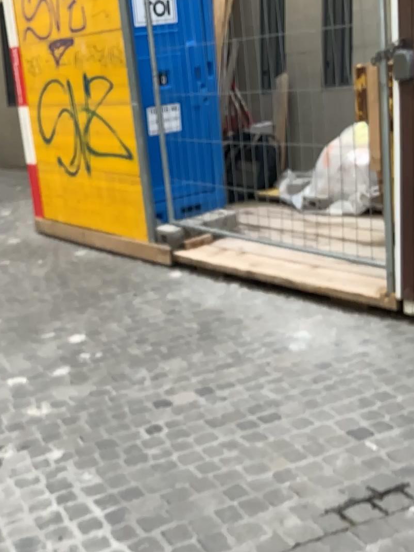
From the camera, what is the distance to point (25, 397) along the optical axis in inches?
151

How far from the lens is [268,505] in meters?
2.76

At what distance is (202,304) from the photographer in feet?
16.1

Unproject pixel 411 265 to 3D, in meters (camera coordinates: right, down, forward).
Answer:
(1.02, -0.05, 4.27)

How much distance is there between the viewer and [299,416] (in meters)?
3.38

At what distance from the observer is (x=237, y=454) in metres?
3.11

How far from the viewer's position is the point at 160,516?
275cm

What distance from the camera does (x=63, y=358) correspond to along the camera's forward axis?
168 inches

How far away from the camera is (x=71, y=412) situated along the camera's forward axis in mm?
3626

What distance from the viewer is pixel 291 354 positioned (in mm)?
4042
